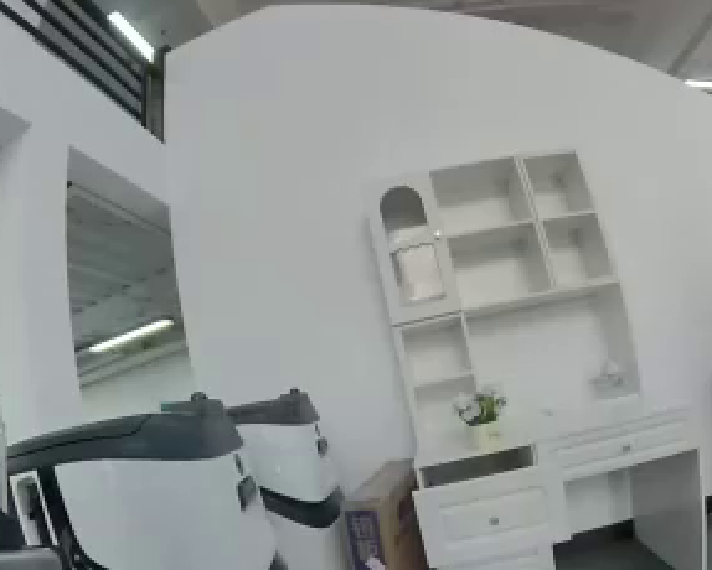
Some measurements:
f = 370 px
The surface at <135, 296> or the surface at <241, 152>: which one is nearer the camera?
The surface at <241, 152>.

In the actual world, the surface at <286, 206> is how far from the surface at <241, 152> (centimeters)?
Around 49 cm.

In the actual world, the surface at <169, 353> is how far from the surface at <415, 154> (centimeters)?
Around 350 cm.

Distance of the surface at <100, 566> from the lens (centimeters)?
Around 51 cm.

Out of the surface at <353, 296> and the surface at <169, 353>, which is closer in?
The surface at <353, 296>.

